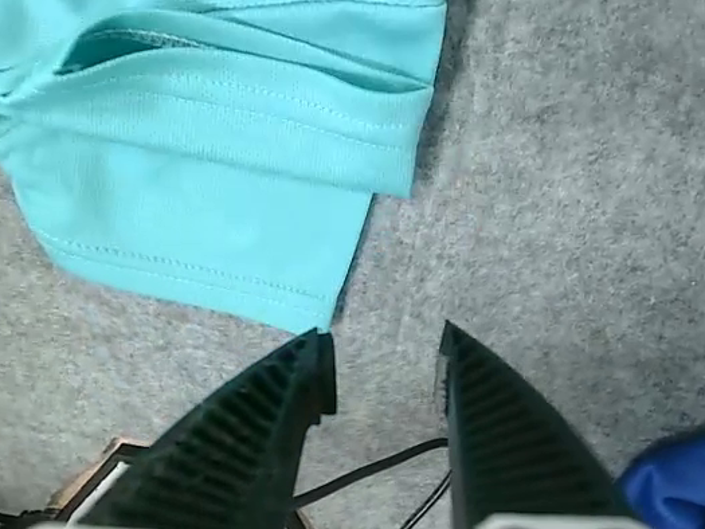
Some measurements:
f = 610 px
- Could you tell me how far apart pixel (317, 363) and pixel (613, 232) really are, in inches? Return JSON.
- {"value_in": 4.9}
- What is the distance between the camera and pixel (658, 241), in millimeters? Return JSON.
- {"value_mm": 203}
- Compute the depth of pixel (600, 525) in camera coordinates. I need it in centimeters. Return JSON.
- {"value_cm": 7.6}
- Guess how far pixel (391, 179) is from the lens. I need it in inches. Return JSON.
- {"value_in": 7.8}
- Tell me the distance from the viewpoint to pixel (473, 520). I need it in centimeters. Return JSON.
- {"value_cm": 8.1}
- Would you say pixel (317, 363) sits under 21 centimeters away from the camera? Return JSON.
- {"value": true}
